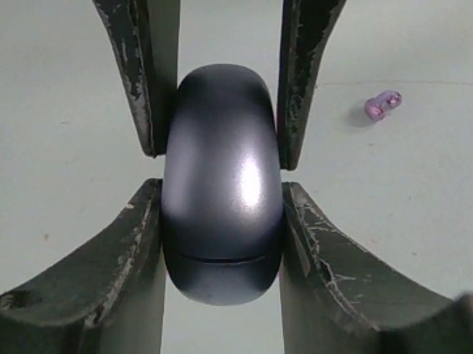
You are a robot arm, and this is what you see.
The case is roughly 3 centimetres across.
